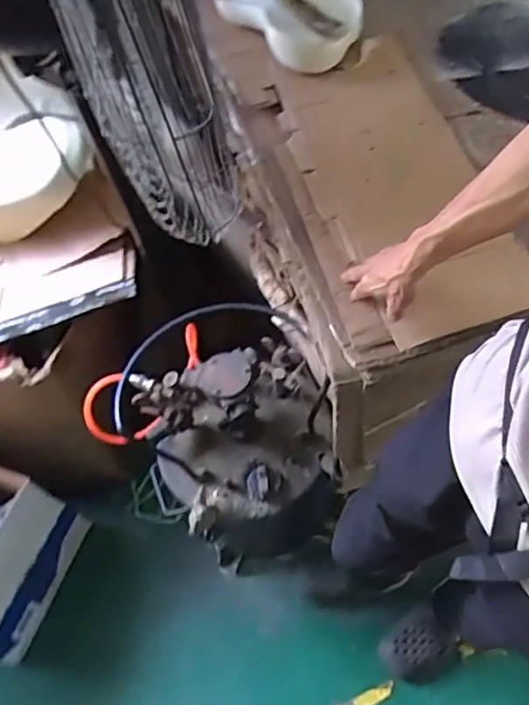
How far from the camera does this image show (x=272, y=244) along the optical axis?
3.219 feet

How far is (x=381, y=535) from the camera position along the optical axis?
2.405 ft

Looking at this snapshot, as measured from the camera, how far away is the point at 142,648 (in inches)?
53.30

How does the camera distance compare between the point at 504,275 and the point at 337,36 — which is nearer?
the point at 504,275

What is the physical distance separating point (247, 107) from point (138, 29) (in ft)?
1.74

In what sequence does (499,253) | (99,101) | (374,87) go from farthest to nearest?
(374,87), (499,253), (99,101)

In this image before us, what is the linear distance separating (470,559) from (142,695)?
1092mm

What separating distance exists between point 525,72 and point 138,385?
3.060ft

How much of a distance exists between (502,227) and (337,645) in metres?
1.11

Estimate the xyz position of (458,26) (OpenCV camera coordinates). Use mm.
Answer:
(389, -631, 1086)

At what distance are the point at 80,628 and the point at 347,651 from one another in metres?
0.64

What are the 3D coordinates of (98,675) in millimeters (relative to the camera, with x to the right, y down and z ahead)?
(-365, 752, 1335)

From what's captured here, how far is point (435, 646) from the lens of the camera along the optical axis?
3.747 feet

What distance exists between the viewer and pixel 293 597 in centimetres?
132.1

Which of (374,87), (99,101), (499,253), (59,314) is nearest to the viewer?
(99,101)

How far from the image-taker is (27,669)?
1.32m

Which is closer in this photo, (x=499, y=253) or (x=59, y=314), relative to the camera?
(x=499, y=253)

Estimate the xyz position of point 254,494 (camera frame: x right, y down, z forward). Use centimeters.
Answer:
(-0.6, 25.7, 100.2)

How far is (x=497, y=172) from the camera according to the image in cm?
52.1

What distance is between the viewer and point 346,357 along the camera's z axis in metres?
0.78

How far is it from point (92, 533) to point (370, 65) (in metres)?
1.23

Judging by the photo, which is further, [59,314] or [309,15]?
[59,314]

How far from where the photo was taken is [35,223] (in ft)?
4.06
